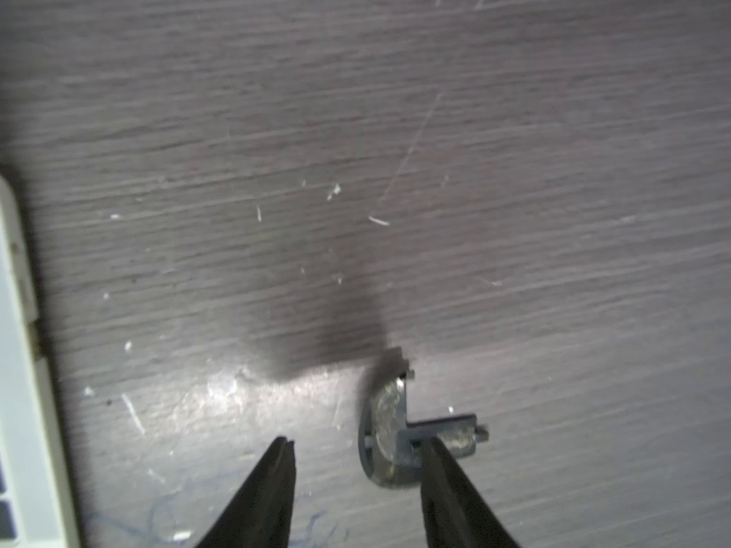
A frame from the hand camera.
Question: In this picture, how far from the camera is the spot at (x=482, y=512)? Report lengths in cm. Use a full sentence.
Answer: The distance from the camera to the spot at (x=482, y=512) is 6.3 cm.

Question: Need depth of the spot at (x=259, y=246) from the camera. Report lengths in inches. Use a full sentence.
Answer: The distance between the lens and the spot at (x=259, y=246) is 4.1 in.

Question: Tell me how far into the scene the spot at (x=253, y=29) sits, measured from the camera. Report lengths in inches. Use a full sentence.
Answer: The spot at (x=253, y=29) is at a depth of 3.5 in.

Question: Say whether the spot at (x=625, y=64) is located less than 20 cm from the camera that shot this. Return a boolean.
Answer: true

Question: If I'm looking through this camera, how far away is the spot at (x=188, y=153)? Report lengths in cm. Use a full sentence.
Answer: The distance between the lens and the spot at (x=188, y=153) is 9.3 cm.

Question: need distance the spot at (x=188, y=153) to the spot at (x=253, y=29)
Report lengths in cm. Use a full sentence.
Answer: Taking depth into account, the spot at (x=188, y=153) and the spot at (x=253, y=29) are 3.8 cm apart.

